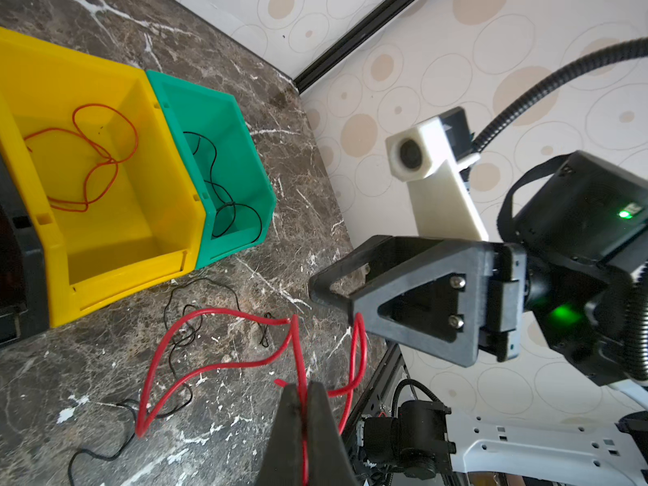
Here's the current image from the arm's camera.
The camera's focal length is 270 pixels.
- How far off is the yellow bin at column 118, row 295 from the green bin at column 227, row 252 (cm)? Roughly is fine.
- ~12 cm
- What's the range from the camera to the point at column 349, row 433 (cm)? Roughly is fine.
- 46 cm from the camera.
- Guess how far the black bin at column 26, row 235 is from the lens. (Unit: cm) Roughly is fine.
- Somewhere near 14 cm.
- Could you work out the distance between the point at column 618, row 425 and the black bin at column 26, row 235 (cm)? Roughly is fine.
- About 62 cm.
